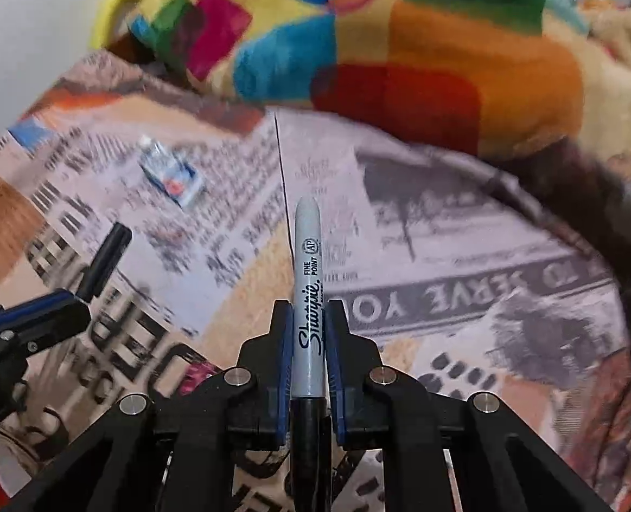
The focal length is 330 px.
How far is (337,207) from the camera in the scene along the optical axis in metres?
0.219

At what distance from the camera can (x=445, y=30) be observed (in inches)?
9.42

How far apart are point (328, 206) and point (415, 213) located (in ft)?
0.190

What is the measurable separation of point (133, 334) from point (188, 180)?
0.124 m

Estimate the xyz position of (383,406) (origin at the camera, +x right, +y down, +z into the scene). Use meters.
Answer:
(0.017, 0.037, 0.074)

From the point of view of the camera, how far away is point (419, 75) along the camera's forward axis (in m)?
0.260

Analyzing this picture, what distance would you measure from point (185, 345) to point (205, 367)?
0.064ft

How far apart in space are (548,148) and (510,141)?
0.116ft

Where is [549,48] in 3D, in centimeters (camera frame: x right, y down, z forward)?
(22.9, -19.1, 21.5)

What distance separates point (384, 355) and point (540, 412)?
0.102 m

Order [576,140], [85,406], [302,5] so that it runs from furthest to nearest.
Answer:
1. [302,5]
2. [576,140]
3. [85,406]

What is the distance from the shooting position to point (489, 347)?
166mm

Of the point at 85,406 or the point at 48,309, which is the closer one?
the point at 48,309

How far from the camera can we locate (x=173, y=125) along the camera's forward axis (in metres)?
0.290

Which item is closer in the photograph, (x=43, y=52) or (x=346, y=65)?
(x=346, y=65)

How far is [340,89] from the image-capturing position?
0.997ft

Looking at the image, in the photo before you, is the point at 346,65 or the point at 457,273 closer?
the point at 457,273

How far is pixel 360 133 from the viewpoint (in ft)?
0.935

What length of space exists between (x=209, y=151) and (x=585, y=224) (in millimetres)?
317

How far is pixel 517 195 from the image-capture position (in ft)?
0.717

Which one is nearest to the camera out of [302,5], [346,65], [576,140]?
[576,140]

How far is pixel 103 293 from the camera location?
20.4cm

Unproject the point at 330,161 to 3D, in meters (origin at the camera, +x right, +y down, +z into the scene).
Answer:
(0.011, -0.070, 0.240)
